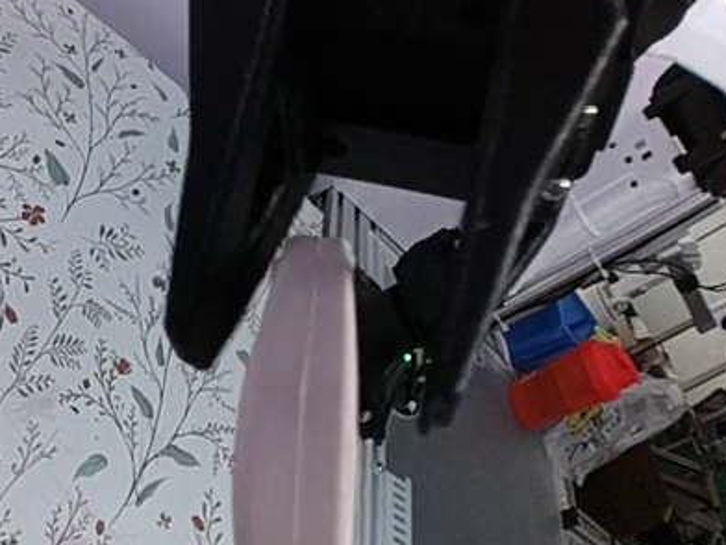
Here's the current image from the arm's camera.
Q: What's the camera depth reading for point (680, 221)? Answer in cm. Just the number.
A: 74.4
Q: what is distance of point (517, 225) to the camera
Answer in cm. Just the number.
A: 9.6
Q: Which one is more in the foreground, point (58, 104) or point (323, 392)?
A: point (323, 392)
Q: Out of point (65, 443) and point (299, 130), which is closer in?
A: point (299, 130)
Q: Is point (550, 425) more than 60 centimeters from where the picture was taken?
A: Yes
